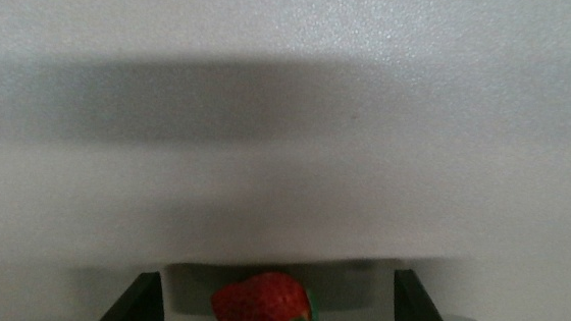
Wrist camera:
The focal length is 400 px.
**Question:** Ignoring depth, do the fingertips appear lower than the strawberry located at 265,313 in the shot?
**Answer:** No

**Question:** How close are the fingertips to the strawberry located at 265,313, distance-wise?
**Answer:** Around 3.2 cm

